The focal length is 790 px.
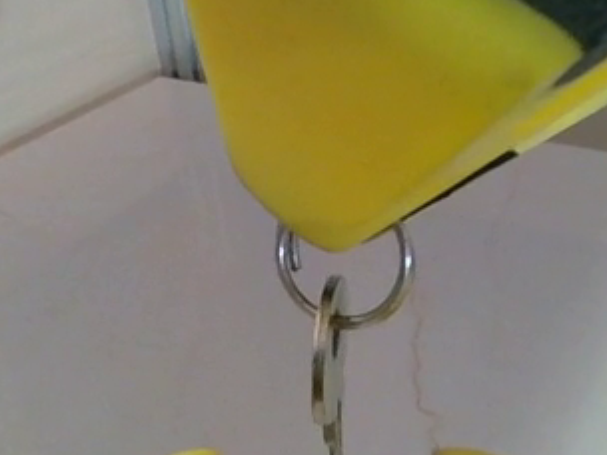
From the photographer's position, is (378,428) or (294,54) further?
(378,428)

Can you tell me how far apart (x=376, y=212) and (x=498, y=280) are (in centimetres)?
36.4

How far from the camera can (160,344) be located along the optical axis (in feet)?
1.298

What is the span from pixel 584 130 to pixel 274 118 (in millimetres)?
582

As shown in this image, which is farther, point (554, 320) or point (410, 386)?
point (554, 320)

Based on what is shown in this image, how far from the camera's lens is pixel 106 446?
340mm

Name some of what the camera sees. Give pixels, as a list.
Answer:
- key (330, 410)

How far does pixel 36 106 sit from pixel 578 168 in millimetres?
437

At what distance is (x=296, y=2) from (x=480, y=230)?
0.419 meters

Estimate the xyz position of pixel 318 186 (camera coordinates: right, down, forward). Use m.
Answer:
(0.001, -0.003, 0.066)

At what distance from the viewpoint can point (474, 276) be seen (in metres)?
0.419

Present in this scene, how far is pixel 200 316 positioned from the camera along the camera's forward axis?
1.352 feet

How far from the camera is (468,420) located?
331mm

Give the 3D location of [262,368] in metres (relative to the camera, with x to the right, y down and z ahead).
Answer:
(-0.019, 0.066, 0.373)

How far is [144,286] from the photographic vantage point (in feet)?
1.448

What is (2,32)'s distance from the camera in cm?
62.1

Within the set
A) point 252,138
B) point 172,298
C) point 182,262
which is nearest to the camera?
point 252,138

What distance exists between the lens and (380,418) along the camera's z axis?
0.337 meters
